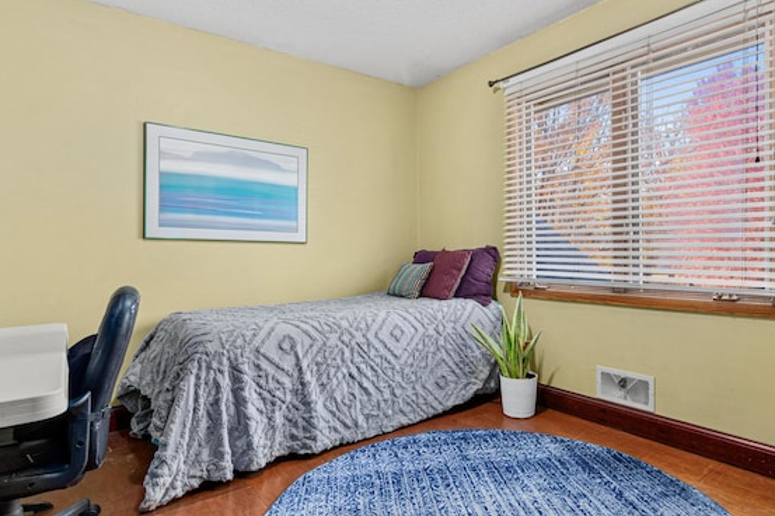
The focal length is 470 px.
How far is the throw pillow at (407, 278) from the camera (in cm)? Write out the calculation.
Opposite edges: (388, 294), (432, 263)
Real size ≈ 39.7 cm
Apparent size = √((432 − 388)² + (294 − 263)²) = 54 px
Depth = focal length × real size / apparent size = 470 × 39.7 / 54 = 345.5 cm
